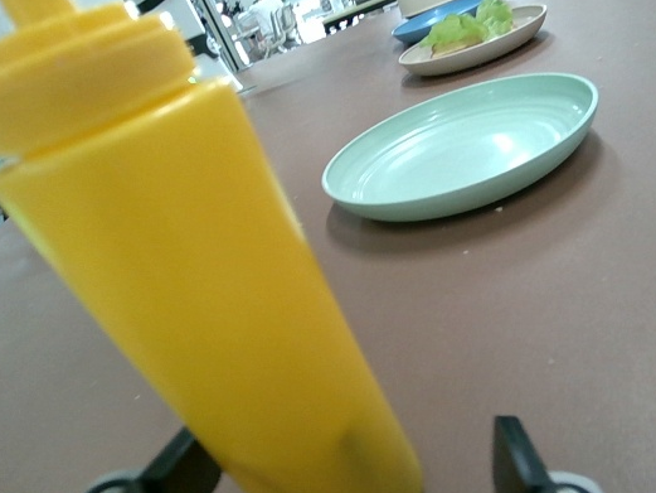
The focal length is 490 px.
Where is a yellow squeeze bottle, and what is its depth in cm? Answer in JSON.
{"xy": [135, 178], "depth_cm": 7.8}
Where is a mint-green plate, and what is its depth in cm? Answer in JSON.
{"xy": [480, 141], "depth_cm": 36.7}
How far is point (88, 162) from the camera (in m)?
0.074
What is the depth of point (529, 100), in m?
0.382
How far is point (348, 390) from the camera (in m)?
0.118
